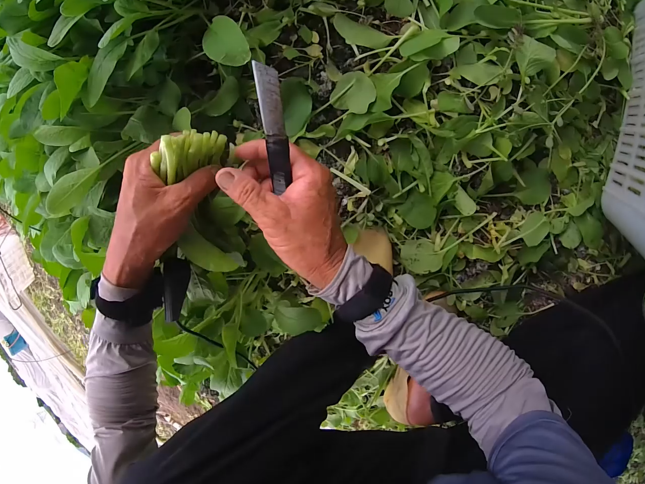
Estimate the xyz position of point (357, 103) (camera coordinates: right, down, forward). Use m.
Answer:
(0.048, -0.182, 0.377)

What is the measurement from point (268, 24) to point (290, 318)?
0.426 m

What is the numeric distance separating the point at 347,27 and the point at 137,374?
1.533 ft

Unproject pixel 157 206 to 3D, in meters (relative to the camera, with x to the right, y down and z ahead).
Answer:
(-0.134, -0.031, 0.226)

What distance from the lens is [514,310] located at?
17.35 inches

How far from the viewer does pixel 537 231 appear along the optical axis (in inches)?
13.85

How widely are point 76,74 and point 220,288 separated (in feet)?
1.145

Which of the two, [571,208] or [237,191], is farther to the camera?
[571,208]

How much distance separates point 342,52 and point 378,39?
62 millimetres

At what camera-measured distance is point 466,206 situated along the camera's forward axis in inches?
15.12

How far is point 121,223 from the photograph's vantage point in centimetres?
22.3

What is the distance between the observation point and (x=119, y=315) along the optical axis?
23.1cm

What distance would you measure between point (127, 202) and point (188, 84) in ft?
1.069

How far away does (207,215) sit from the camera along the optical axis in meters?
0.321

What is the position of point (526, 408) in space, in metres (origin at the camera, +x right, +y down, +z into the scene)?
(0.192, 0.149, 0.207)

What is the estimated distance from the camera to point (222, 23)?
278 mm

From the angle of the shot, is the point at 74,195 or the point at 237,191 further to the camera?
the point at 74,195

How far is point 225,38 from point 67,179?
0.944ft

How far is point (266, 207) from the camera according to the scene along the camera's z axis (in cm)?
24.9

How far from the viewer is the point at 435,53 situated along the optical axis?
11.28 inches
